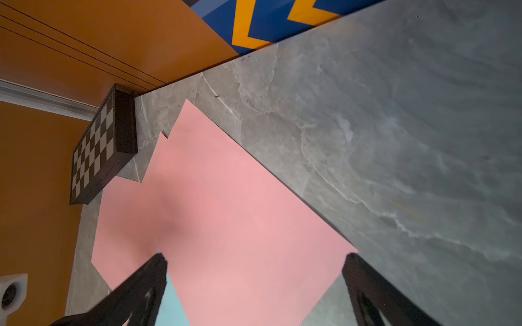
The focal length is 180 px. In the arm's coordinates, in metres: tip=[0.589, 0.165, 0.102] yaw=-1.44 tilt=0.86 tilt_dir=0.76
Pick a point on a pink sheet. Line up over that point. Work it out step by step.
Pink sheet: at (254, 255)
Going straight down, the gripper lands at: (310, 236)
Error right in the image ≈ -0.062 m
Error up in the image ≈ -0.023 m
Image right, in the arm's axes = (cos(yaw), sin(yaw)) = (cos(-1.44), sin(-1.44)) = (0.130, -0.991)
Image up, in the arm's axes = (-sin(yaw), cos(yaw)) = (0.991, 0.130)
Move = error right × image right + error up × image up = -0.062 × (0.130, -0.991) + (-0.023) × (0.991, 0.130) = (-0.031, 0.058) m
Target = tip + move = (0.589, 0.165) + (-0.031, 0.058) = (0.558, 0.223) m
Distance to move = √((-0.031)² + 0.058²) = 0.066 m
Lined up before the move (within 0.02 m)? 0.066 ≥ 0.02, so no
